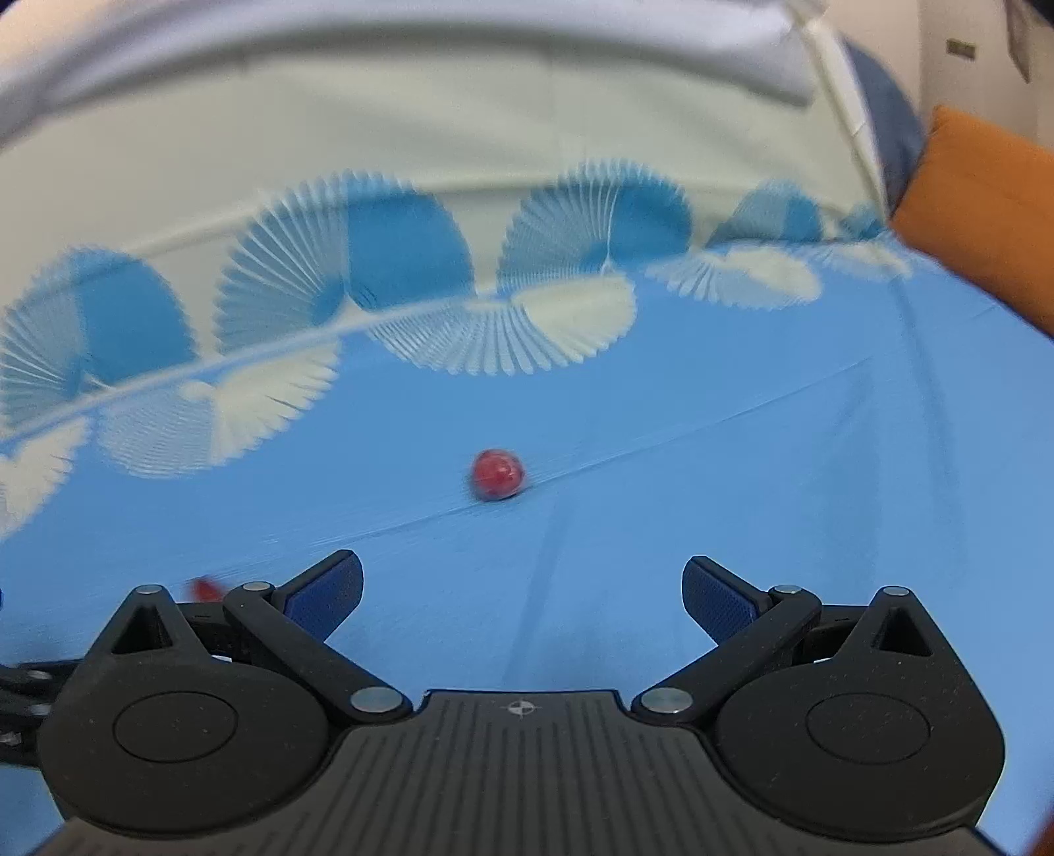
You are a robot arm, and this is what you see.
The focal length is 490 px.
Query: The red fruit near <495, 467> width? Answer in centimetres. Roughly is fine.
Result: 3
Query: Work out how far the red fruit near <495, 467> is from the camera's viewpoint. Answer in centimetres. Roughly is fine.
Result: 30
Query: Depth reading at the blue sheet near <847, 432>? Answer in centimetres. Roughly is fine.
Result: 33
